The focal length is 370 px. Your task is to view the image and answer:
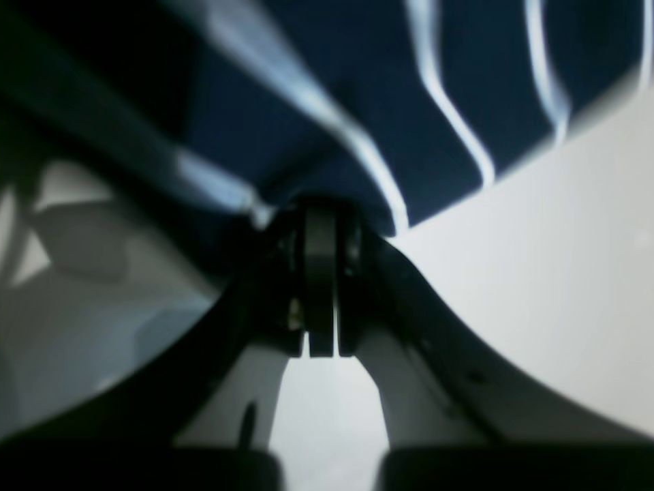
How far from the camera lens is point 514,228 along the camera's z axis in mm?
140

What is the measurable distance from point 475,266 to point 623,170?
70mm

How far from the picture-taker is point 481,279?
0.475 ft

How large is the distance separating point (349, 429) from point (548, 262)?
0.109 metres

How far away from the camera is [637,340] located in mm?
176

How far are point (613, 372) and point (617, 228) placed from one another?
8.4cm

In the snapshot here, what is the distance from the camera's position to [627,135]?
134mm

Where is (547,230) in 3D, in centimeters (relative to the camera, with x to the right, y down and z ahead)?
(8.8, -0.6, 14.3)

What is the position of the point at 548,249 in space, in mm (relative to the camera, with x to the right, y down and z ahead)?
(90, 2, 146)

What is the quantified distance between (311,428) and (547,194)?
13.2 cm

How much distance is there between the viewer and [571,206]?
14.1cm

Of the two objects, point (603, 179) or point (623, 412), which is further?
point (623, 412)

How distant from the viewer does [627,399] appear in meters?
0.193

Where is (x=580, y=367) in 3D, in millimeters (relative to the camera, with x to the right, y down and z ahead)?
(125, 60, 174)

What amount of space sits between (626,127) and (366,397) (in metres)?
0.146

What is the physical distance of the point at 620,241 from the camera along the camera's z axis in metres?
0.151

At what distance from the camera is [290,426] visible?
15.1 centimetres

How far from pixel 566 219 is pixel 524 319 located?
46 millimetres

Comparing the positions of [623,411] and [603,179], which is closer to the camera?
[603,179]

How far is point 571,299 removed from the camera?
0.515ft
